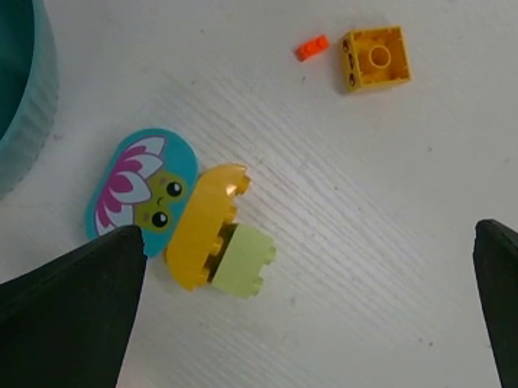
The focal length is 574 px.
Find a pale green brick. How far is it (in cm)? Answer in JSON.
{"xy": [246, 259], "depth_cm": 27.0}
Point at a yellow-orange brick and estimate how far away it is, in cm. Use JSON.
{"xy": [376, 59], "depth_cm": 32.2}
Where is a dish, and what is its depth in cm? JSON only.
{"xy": [7, 99], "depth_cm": 25.1}
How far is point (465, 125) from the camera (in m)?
0.353
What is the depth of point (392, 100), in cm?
33.7
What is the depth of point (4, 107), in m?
0.250
